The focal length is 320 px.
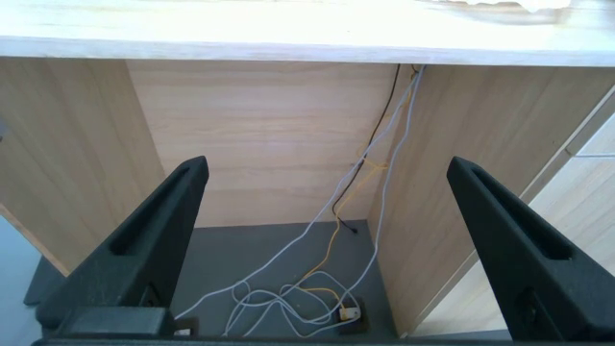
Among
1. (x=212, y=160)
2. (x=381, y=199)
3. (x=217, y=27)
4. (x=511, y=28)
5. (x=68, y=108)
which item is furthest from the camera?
(x=381, y=199)

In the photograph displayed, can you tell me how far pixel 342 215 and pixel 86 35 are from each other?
43.58 inches

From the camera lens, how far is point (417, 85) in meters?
0.857

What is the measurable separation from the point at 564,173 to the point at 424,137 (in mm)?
400

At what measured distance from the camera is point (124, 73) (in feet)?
2.487

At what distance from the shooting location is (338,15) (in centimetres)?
33.5

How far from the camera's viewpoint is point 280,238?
1.242 metres

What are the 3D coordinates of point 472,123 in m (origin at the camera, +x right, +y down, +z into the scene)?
(0.331, -0.117, 0.660)

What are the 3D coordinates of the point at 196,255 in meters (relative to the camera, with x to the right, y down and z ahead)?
(-0.416, 0.273, 1.179)

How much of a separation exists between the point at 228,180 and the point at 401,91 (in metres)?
0.612

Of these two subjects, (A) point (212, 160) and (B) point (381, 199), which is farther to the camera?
(B) point (381, 199)

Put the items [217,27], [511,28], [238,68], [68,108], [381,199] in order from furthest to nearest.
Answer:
1. [381,199]
2. [238,68]
3. [68,108]
4. [511,28]
5. [217,27]

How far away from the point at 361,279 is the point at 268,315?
1.146 ft

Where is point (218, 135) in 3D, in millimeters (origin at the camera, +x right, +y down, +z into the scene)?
(-269, -131, 947)

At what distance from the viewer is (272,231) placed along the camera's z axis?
4.141ft

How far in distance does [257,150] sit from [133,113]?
1.154 ft

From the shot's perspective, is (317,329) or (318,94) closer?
(318,94)

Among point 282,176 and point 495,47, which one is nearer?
point 495,47

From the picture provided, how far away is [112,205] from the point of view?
68.5 cm

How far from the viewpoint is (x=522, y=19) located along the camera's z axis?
36.2 cm

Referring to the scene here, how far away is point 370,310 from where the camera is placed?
3.624 ft

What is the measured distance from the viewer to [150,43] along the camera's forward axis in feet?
0.835

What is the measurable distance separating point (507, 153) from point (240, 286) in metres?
0.907
